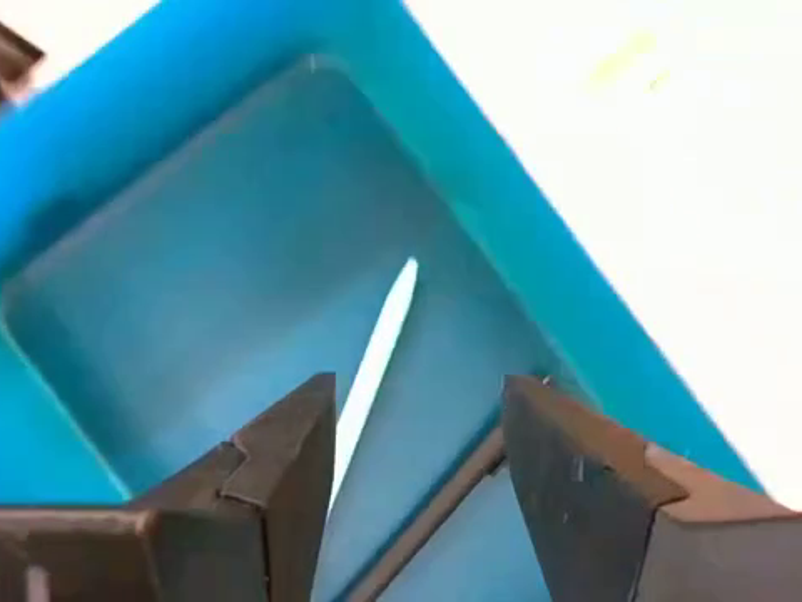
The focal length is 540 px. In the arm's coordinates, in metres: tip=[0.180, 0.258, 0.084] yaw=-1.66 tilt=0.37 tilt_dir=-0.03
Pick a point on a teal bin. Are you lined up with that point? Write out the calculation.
Teal bin: pixel (139, 265)
Going straight down, the gripper lands at: (413, 360)
Offset right in the image ~ -0.105 m
Offset up in the image ~ 0.037 m
Image right, in the arm's axes = (cos(yaw), sin(yaw)) = (cos(-1.66), sin(-1.66)) = (-0.089, -0.996)
Image up, in the arm's axes = (-sin(yaw), cos(yaw)) = (0.996, -0.089)
Move = offset right * image right + offset up * image up = -0.105 * (-0.089, -0.996) + 0.037 * (0.996, -0.089) = (0.046, 0.101) m
New position = tip + move = (0.180, 0.258) + (0.046, 0.101) = (0.226, 0.359) m
Length of the move = sqrt(0.046**2 + 0.101**2) = 0.111 m
Lined up (within 0.02 m)? 0.111 >= 0.02, so no
